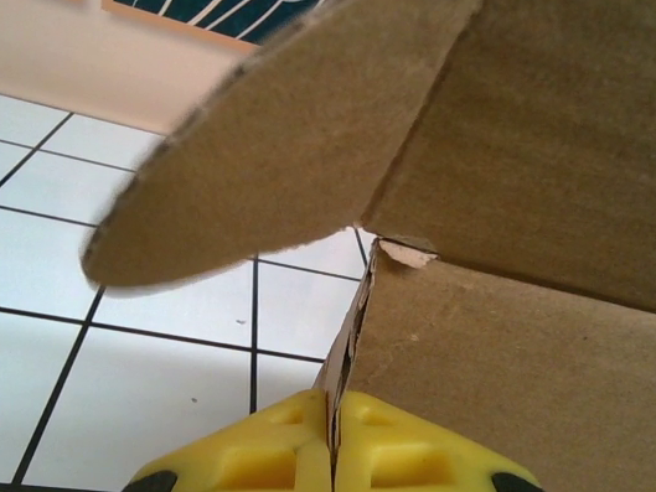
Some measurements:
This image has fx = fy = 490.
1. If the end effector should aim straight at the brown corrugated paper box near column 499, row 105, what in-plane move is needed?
1.8 cm to the right; 6.2 cm up
